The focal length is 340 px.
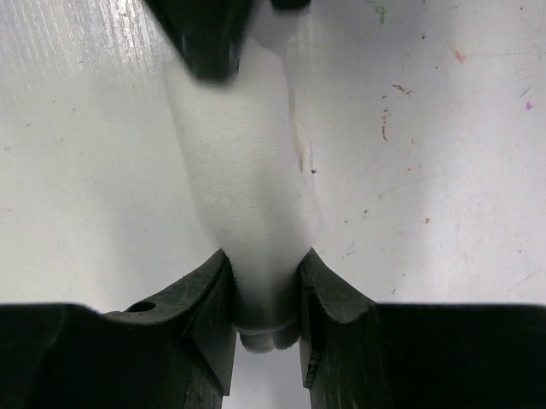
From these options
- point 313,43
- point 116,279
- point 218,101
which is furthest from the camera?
point 116,279

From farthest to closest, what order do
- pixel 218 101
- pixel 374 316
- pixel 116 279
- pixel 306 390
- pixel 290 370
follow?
pixel 290 370
pixel 116 279
pixel 218 101
pixel 306 390
pixel 374 316

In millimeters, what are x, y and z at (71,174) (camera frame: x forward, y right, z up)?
(136, -85, 12)

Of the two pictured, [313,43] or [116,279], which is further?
[116,279]

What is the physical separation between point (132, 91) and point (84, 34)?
2.5cm

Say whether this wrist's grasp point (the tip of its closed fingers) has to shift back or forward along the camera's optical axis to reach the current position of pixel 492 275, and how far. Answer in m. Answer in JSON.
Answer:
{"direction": "forward", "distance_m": 0.025}

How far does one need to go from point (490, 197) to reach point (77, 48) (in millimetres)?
188

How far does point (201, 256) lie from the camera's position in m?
0.153

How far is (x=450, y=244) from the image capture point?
0.543 ft

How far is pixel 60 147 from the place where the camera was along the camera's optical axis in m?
0.133

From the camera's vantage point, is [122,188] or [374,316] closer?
[374,316]

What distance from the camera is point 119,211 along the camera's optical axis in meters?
0.143

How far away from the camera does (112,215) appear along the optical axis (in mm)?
143

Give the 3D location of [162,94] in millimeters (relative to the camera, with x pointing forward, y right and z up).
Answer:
(131, -46, 43)

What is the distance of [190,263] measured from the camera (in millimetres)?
153

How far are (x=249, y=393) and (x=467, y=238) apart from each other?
5.50 inches

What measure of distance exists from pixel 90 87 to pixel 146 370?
11.6 centimetres

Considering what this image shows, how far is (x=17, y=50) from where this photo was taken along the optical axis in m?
0.121

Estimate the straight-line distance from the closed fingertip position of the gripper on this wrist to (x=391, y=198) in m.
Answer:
0.061

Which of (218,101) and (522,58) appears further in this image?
(522,58)

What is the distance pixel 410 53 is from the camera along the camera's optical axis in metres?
0.137

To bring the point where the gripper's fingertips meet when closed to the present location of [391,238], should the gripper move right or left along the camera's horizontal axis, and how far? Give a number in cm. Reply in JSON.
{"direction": "right", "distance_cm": 5.9}

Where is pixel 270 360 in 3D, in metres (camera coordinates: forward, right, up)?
(0.175, -0.005, -0.082)

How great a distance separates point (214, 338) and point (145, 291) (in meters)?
0.084

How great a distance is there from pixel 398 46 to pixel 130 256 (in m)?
0.145

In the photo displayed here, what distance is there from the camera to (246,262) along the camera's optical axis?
4.23 inches

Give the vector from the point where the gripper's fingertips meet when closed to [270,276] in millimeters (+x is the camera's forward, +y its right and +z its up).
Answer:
(-41, 2, -5)
